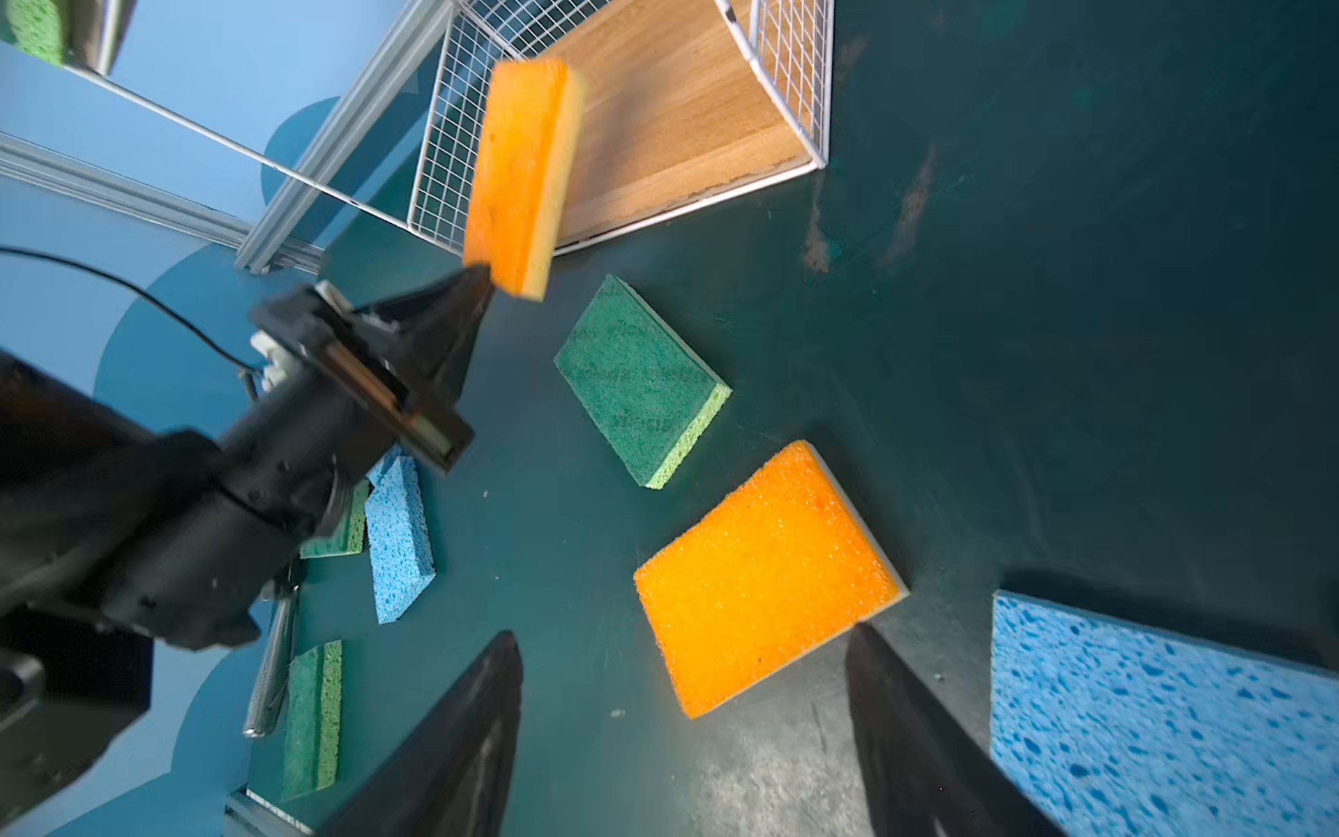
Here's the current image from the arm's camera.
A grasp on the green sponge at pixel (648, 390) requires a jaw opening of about 7.2 centimetres.
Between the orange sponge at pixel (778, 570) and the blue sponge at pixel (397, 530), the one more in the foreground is the orange sponge.
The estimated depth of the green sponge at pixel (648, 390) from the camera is 27.1 centimetres.
